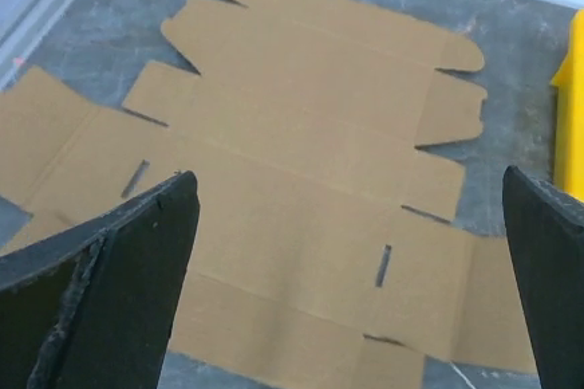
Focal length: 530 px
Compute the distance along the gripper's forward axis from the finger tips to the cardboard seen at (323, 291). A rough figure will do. 5 centimeters
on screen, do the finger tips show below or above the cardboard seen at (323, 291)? above
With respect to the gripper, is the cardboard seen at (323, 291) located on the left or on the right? left
